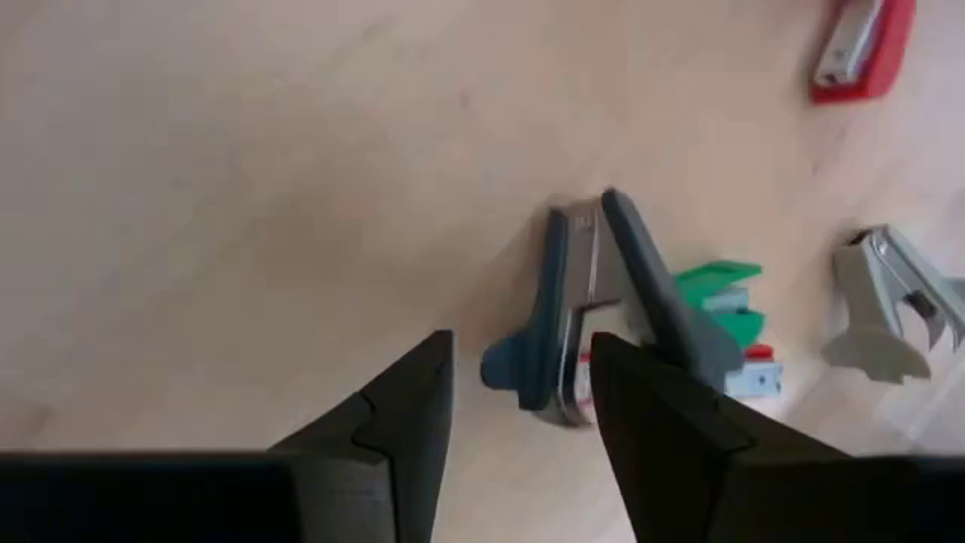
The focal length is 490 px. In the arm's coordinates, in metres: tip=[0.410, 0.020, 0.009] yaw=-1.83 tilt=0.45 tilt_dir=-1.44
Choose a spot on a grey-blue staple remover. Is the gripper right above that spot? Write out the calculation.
Grey-blue staple remover: at (582, 309)
Spot straight below the gripper: (488, 329)
Error right in the image ≈ 0.018 m
Error up in the image ≈ 0.008 m
Image right, in the arm's axes = (cos(yaw), sin(yaw)) = (cos(-1.83), sin(-1.83)) = (-0.256, -0.967)
Image up, in the arm's axes = (-sin(yaw), cos(yaw)) = (0.967, -0.256)
Move = error right × image right + error up × image up = 0.018 × (-0.256, -0.967) + 0.008 × (0.967, -0.256) = (0.003, -0.019) m
New position = tip + move = (0.410, 0.020) + (0.003, -0.019) = (0.413, 0.001) m
Distance to move = √(0.003² + (-0.019)²) = 0.019 m
Lined up (within 0.02 m)? 0.019 < 0.02, so yes
